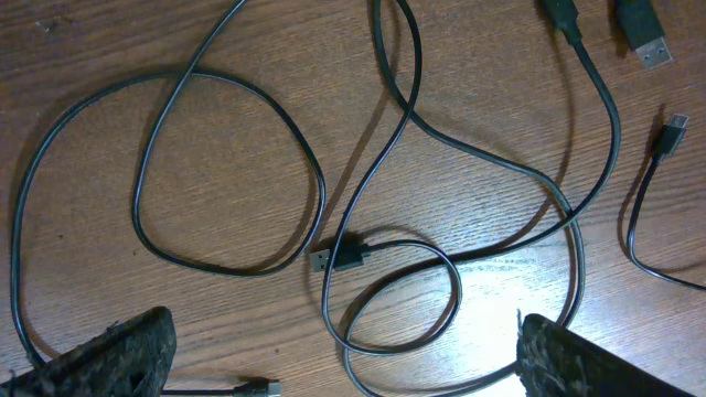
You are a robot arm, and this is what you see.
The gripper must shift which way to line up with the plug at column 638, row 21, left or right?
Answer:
right
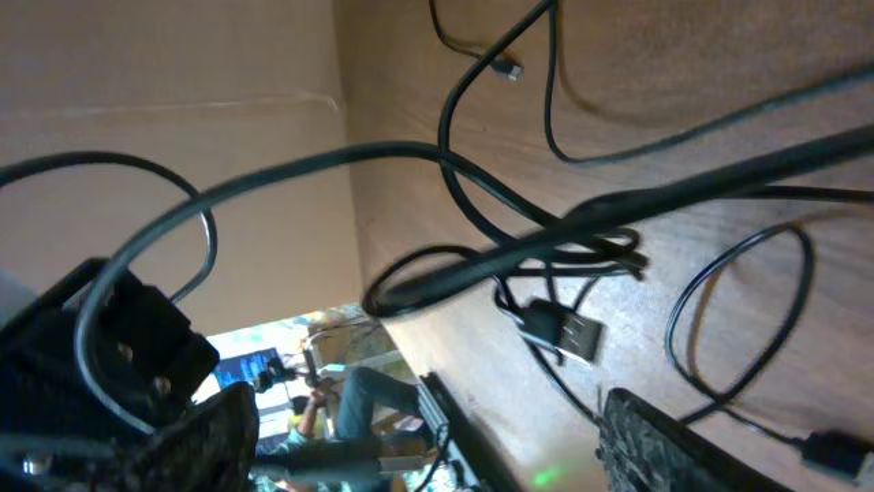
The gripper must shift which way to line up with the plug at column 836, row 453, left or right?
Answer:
right
